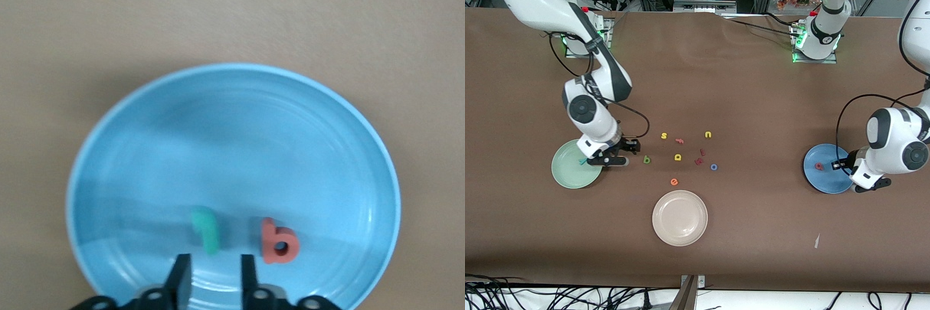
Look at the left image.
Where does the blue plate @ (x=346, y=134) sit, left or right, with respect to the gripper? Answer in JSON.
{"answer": "right"}

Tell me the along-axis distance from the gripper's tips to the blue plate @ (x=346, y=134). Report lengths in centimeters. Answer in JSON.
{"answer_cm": 1.5}

